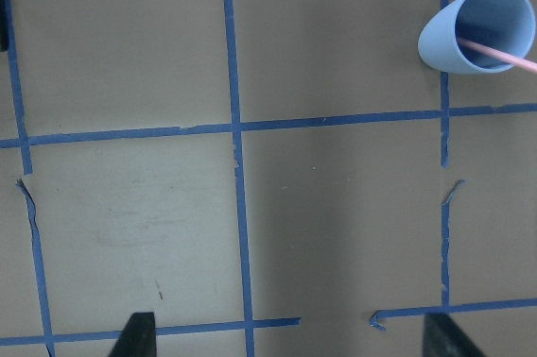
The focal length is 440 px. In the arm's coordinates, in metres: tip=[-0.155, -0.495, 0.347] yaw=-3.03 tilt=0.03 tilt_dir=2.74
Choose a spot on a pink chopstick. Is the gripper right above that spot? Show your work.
Pink chopstick: at (498, 55)
Spot straight below the gripper: (255, 179)
Error right in the image: about 0.227 m
Error up in the image: about 0.128 m
Image right, in the arm's axes = (cos(yaw), sin(yaw)) = (cos(-3.03), sin(-3.03)) = (-0.994, -0.111)
Image up, in the arm's axes = (-sin(yaw), cos(yaw)) = (0.111, -0.994)
Move = error right * image right + error up * image up = 0.227 * (-0.994, -0.111) + 0.128 * (0.111, -0.994) = (-0.211, -0.152) m
New position = tip + move = (-0.155, -0.495) + (-0.211, -0.152) = (-0.366, -0.647) m
Distance to move = sqrt((-0.211)^2 + (-0.152)^2) = 0.260 m
Lined up (within 0.02 m)? 0.260 >= 0.02, so no
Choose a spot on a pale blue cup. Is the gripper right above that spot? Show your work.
Pale blue cup: at (493, 15)
Spot straight below the gripper: (255, 179)
Error right in the image: about 0.237 m
Error up in the image: about 0.170 m
Image right, in the arm's axes = (cos(yaw), sin(yaw)) = (cos(-3.03), sin(-3.03)) = (-0.994, -0.111)
Image up, in the arm's axes = (-sin(yaw), cos(yaw)) = (0.111, -0.994)
Move = error right * image right + error up * image up = 0.237 * (-0.994, -0.111) + 0.170 * (0.111, -0.994) = (-0.217, -0.195) m
New position = tip + move = (-0.155, -0.495) + (-0.217, -0.195) = (-0.372, -0.690) m
Distance to move = sqrt((-0.217)^2 + (-0.195)^2) = 0.292 m
Lined up (within 0.02 m)? 0.292 >= 0.02, so no
